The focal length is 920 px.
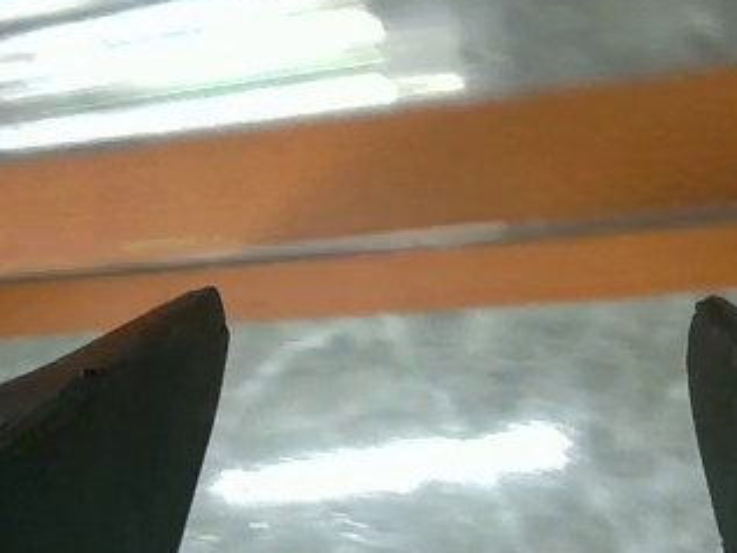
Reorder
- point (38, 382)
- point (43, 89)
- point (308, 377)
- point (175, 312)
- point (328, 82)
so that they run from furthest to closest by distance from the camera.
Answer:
point (43, 89)
point (308, 377)
point (328, 82)
point (175, 312)
point (38, 382)

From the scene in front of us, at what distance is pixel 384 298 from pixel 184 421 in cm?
17.5

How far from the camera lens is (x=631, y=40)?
25.9cm

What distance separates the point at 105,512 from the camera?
0.112 metres

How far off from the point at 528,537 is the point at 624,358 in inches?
2.82

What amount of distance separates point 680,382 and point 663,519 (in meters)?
0.046

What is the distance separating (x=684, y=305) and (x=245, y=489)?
0.177 m

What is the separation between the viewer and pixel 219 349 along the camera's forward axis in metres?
0.155

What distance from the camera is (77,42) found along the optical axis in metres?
0.344

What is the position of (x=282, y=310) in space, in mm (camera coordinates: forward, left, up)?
(326, 29, -11)

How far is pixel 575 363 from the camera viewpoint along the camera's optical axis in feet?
0.943

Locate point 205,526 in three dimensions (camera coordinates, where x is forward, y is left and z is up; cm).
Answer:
(36.4, 6.0, -9.4)

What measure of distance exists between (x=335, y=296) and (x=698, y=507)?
13.6cm

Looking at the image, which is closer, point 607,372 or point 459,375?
point 607,372

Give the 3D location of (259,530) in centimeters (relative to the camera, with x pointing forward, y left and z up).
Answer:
(35.4, 3.9, -9.3)

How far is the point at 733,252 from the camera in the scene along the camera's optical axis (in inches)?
10.09

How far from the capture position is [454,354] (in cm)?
30.5

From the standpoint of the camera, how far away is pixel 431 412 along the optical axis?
0.313 metres

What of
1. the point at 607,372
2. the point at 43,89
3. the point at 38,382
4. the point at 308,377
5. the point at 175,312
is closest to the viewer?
the point at 38,382

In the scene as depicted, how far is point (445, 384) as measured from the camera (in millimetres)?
308

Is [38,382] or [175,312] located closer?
[38,382]
